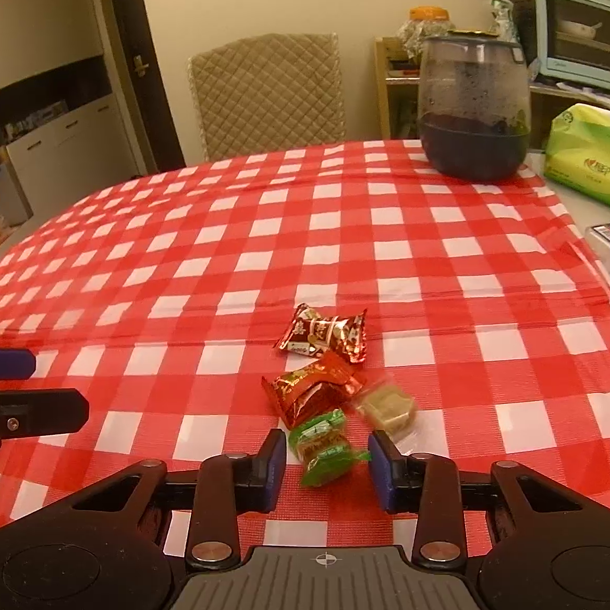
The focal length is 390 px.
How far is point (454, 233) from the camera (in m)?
0.299
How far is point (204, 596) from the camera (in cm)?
4.6
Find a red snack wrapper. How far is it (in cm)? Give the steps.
Location: (310, 334)
Edges: (287, 329), (365, 337)
Span in the image = sqrt((365 - 287)**2 + (337 - 329)**2) = 78 px
Actual span ~ 4.7 cm
Depth = focal length * actual span / span in the image = 390 * 4.7 / 78 = 23.5 cm
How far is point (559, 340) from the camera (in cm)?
20.4
